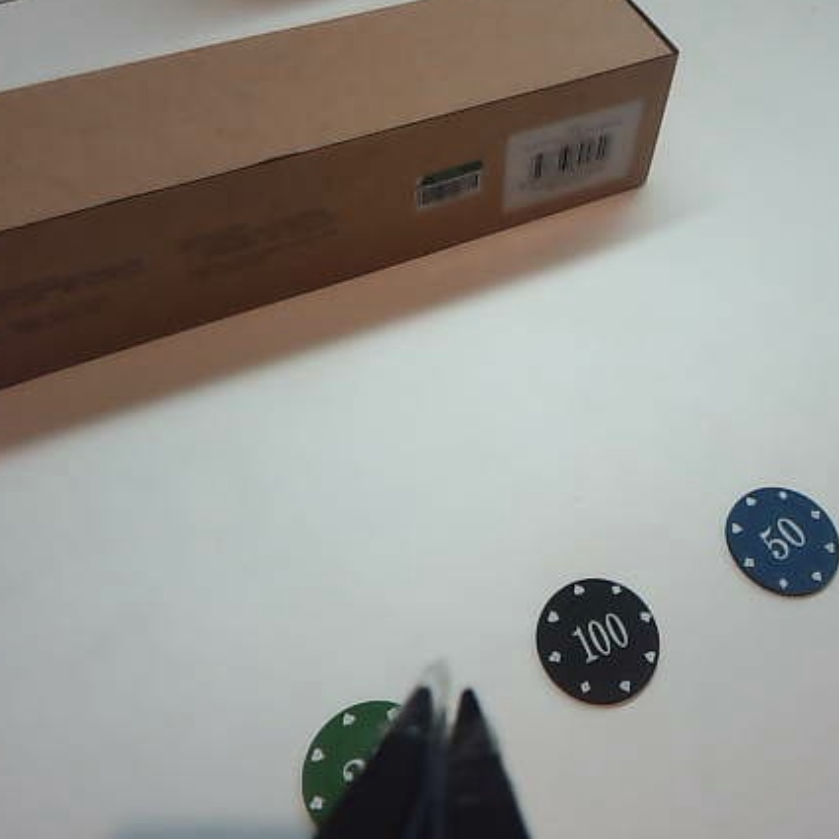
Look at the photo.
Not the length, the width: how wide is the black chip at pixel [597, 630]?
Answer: Something like 3.8 centimetres.
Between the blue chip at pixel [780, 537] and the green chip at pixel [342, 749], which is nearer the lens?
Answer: The green chip, by the look of it.
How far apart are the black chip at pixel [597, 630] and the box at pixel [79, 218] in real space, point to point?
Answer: 20.3 centimetres or so.
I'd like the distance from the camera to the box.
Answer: Depth: 27.4 centimetres.
